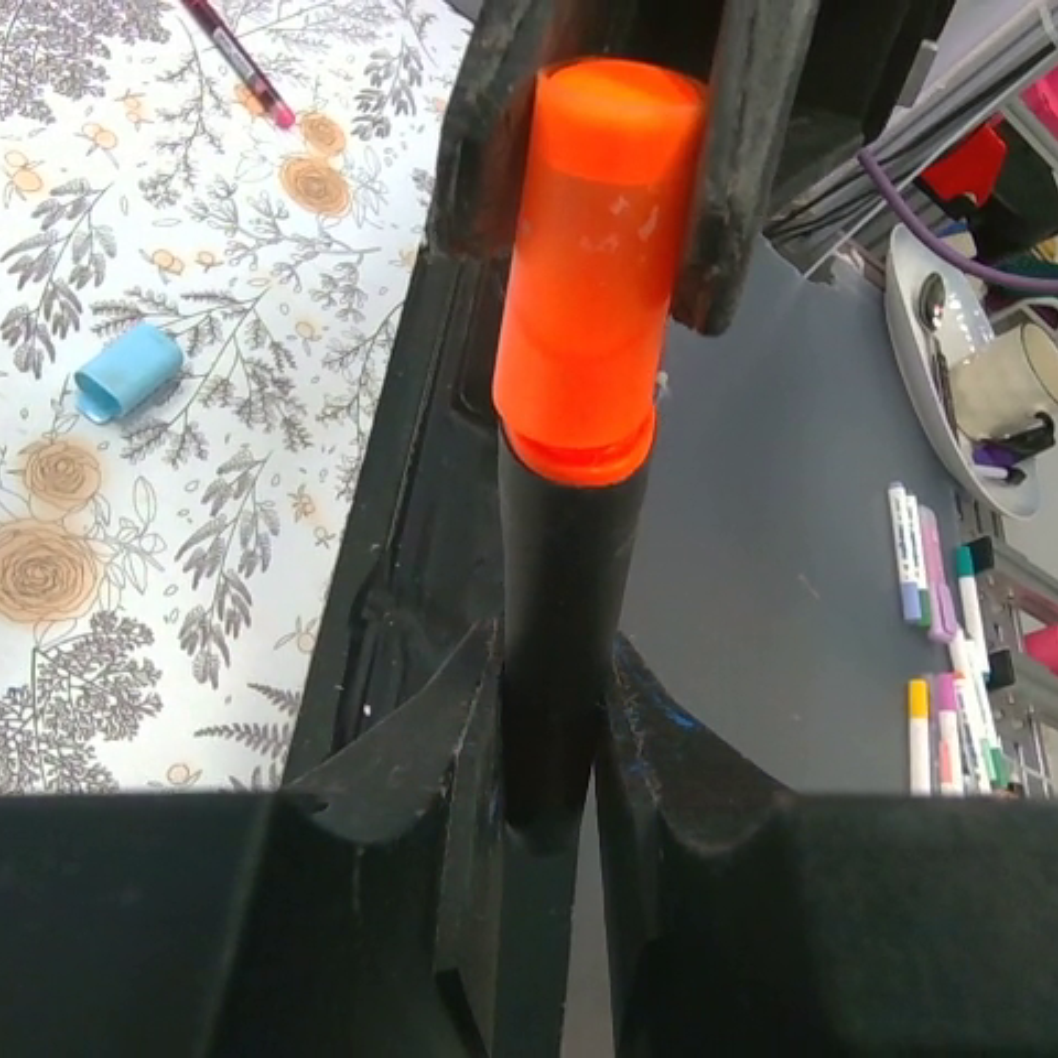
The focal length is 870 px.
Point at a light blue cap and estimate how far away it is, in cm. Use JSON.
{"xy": [139, 362], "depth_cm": 34.9}
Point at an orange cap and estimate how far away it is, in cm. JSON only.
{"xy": [618, 126], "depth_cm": 6.6}
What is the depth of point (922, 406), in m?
0.777
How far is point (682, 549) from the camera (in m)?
0.532
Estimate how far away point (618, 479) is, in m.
0.096
